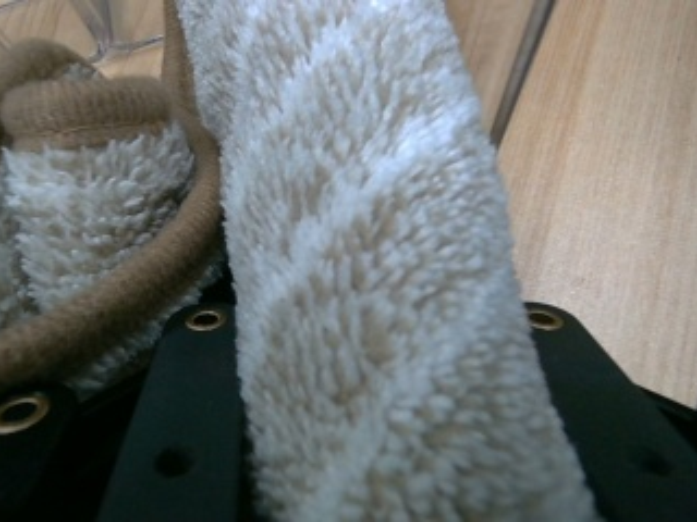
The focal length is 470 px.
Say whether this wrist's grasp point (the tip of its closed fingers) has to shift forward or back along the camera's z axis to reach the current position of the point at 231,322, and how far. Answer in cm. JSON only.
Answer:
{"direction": "back", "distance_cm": 3.5}

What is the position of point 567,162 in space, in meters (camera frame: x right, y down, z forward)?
(0.056, -0.026, 0.126)

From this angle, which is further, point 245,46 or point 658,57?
point 658,57

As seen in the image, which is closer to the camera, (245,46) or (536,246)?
(245,46)

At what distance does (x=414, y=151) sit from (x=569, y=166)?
0.078 metres

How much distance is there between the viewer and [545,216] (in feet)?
0.397

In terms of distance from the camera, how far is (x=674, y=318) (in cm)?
11.0

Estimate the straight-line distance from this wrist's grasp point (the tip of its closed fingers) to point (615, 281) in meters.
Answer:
0.060

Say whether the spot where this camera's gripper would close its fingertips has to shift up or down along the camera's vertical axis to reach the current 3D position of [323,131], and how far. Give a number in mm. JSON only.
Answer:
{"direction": "up", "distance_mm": 25}

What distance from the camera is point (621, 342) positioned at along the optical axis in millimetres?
109

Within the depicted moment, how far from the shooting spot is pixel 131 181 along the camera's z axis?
0.081m

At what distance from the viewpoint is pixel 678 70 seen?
135 millimetres

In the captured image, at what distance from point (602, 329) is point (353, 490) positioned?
8.2 cm

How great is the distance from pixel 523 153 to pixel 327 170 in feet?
0.263

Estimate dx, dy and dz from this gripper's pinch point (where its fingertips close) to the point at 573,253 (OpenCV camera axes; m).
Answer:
(0.052, -0.008, 0.004)

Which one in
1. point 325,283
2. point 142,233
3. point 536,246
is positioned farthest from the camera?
point 536,246

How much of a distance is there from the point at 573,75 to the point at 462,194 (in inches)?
3.86

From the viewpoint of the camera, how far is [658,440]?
58mm

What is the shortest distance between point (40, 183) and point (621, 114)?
5.45 inches

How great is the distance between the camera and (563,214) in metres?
0.121

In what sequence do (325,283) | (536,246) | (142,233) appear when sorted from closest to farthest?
(325,283)
(142,233)
(536,246)

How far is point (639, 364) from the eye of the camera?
107mm

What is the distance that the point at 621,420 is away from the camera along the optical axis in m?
0.061

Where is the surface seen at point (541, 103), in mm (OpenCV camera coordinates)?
(53, -44, 133)

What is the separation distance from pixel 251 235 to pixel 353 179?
0.73 inches

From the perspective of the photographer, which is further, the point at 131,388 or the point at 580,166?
the point at 580,166

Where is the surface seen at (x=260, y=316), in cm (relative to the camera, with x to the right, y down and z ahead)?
(-1.3, 0.8, 6.6)
